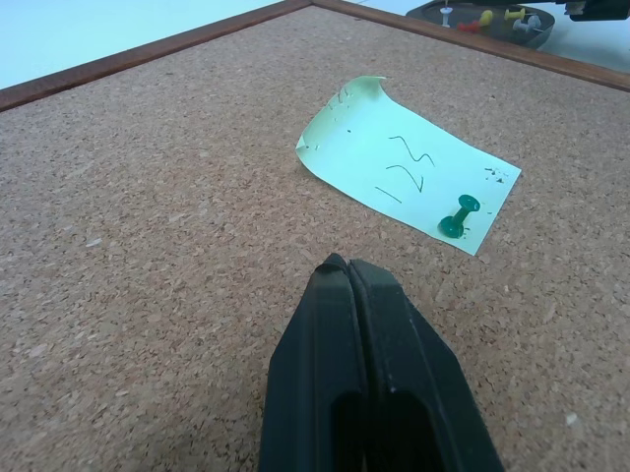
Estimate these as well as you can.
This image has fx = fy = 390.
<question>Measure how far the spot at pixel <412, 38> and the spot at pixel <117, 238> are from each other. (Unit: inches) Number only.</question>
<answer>8.3</answer>
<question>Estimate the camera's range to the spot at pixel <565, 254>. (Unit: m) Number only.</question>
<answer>0.118</answer>
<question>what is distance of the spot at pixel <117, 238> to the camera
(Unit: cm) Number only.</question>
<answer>11.8</answer>
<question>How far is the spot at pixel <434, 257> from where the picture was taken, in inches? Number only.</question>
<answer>4.6</answer>
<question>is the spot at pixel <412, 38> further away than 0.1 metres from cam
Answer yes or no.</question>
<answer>yes</answer>
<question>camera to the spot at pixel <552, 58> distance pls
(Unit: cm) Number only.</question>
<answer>21.4</answer>
